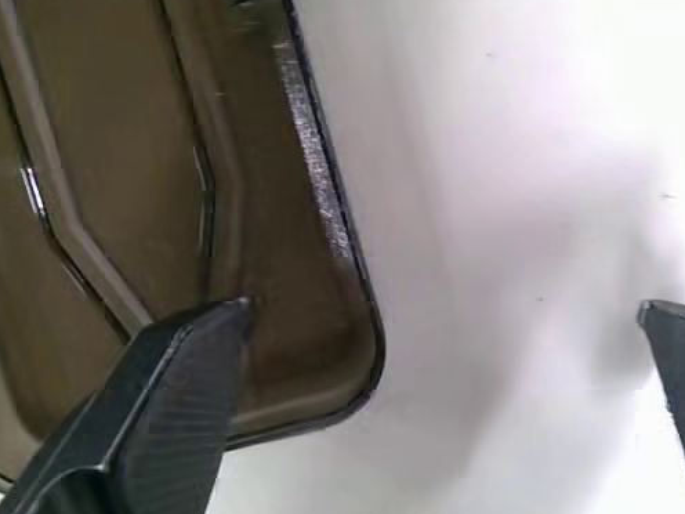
Give me the range from the camera to point 263,228. Reply in plain English. -> Estimated at 10.5 cm.
Give me the range from the camera to point 142,267. Reply in plain English. -> Estimated at 11.0 cm.
Give me the range from the camera to point 321,485. Reply in plain English. -> Estimated at 10.7 cm.
Give me the range from the camera to point 64,271. Reply in plain English. -> Estimated at 11.2 cm.
Give me the range from the camera to point 49,264. Reply in plain English. -> Estimated at 11.2 cm.
